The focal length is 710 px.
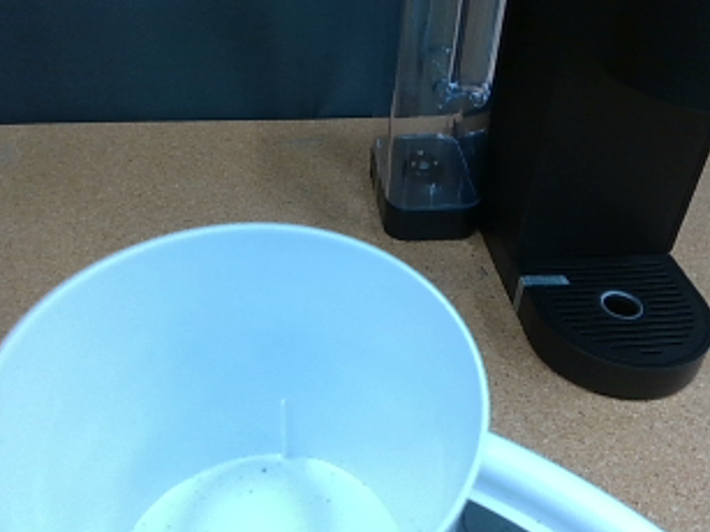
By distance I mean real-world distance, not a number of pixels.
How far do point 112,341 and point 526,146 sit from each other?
38.2 centimetres

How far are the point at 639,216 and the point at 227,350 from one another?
16.14 inches

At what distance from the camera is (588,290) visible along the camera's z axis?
0.479m

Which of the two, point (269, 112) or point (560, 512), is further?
point (269, 112)

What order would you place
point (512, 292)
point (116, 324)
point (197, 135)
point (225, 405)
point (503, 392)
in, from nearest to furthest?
point (116, 324) < point (225, 405) < point (503, 392) < point (512, 292) < point (197, 135)

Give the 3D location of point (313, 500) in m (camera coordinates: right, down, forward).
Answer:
(-0.009, 0.053, 0.161)

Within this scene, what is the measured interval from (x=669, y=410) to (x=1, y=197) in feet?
1.718

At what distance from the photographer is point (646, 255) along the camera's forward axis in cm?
51.1

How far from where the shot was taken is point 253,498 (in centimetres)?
16.1

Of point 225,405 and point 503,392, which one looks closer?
point 225,405

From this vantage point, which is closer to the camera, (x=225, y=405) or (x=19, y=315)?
(x=225, y=405)

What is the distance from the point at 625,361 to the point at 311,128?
39.4 centimetres

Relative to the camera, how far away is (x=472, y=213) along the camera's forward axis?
0.556 metres

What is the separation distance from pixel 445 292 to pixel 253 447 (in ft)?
1.182

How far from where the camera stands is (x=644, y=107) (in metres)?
0.434

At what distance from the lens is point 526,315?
0.480 meters

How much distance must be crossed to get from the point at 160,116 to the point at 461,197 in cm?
33.0

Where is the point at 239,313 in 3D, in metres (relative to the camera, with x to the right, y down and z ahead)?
(-0.023, 0.009, 0.140)

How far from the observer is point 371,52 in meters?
0.698

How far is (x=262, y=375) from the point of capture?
15.3 cm

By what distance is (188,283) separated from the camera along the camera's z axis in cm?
13.1

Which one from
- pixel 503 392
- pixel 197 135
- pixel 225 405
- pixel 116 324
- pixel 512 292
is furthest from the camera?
pixel 197 135

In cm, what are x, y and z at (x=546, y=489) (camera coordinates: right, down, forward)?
(4.7, 5.5, 17.4)
